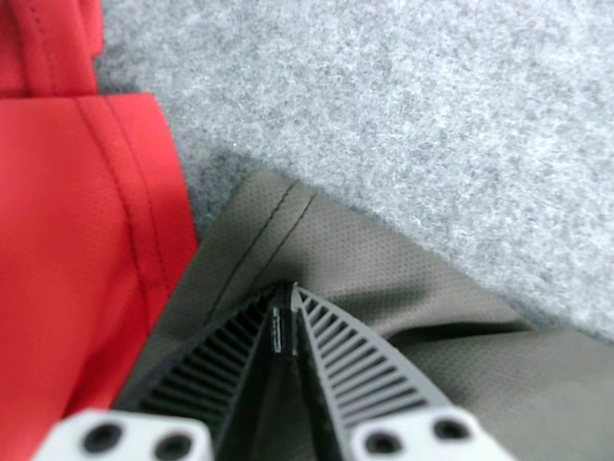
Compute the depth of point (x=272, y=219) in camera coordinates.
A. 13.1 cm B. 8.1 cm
A.
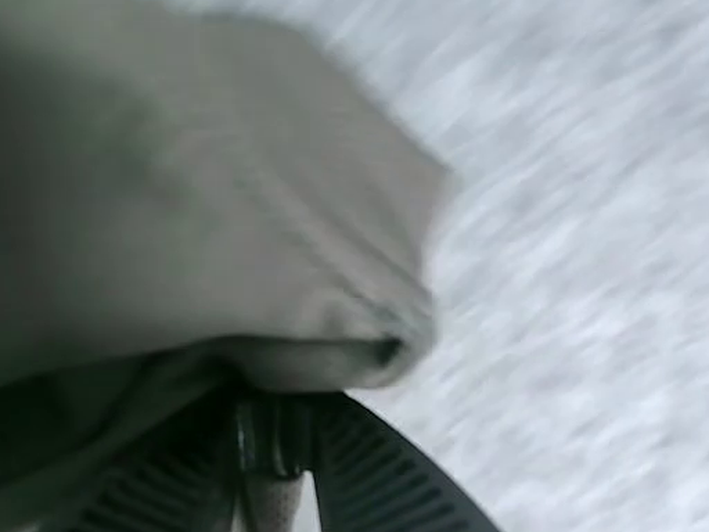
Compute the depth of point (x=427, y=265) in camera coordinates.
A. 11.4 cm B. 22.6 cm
A.
